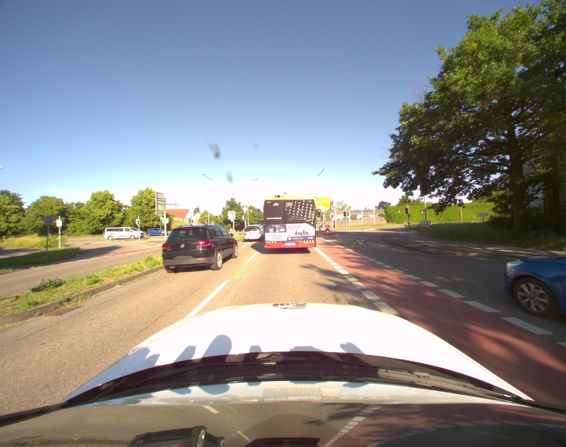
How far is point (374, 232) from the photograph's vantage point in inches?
1136

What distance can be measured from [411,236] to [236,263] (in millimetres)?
15983

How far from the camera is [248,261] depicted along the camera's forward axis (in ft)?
28.9

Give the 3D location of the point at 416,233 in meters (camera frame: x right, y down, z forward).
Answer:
(12.77, 1.13, 20.87)

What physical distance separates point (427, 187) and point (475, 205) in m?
70.8

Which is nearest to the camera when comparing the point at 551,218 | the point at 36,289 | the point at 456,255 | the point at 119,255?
the point at 36,289

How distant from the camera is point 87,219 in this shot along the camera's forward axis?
53.7m

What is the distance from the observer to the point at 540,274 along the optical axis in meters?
3.32

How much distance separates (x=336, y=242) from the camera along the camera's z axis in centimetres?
1641

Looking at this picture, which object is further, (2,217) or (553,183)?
(2,217)

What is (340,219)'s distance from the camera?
6518 cm

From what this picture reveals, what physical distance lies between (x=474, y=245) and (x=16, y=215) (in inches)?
3613

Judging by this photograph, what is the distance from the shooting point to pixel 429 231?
1785 cm

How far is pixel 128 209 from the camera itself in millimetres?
66389

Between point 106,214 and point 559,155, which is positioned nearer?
point 559,155

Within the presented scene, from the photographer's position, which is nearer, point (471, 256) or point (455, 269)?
point (455, 269)

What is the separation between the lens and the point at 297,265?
7684 mm

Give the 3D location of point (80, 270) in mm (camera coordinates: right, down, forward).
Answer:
(-8950, 2053, 9182)

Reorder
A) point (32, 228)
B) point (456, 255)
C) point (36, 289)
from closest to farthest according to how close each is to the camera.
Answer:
point (36, 289)
point (456, 255)
point (32, 228)

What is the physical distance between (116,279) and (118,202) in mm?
78491

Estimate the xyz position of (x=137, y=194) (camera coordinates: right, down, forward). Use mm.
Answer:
(-40047, -7260, 56832)

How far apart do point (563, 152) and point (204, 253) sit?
2267 cm

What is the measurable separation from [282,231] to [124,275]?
20.1ft
